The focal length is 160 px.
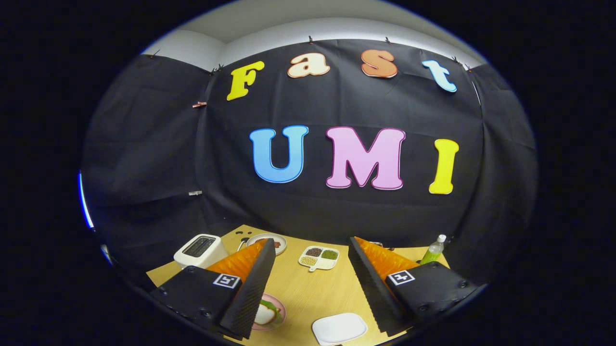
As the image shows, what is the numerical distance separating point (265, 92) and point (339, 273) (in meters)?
1.072

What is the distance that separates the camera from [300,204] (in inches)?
31.37

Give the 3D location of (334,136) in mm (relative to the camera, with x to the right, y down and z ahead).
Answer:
(98, -219, 678)

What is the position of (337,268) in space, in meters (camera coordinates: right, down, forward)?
(0.097, 0.410, 0.529)

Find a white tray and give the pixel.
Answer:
[339,328]

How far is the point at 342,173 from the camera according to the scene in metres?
0.703

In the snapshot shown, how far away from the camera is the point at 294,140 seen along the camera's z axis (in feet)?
2.407

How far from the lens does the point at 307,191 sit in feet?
2.523

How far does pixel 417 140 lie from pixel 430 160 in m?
0.128

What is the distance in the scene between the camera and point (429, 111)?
523 mm

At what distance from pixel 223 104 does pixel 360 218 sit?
3.821 feet

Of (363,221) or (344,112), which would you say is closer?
(344,112)

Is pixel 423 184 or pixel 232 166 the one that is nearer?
pixel 423 184

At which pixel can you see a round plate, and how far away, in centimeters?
(277, 239), 74.0 centimeters

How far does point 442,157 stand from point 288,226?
0.899 meters

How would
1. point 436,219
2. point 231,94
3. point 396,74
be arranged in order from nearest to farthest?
point 396,74 → point 436,219 → point 231,94

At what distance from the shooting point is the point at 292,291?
0.405 meters

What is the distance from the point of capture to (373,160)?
65.3cm

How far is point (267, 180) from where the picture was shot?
825mm

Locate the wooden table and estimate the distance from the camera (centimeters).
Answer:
(308,288), 42.2 centimeters

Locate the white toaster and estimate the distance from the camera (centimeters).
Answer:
(199,250), 37.9 centimeters

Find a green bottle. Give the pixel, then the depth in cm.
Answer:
[434, 250], 39.9 cm

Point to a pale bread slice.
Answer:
[263,315]
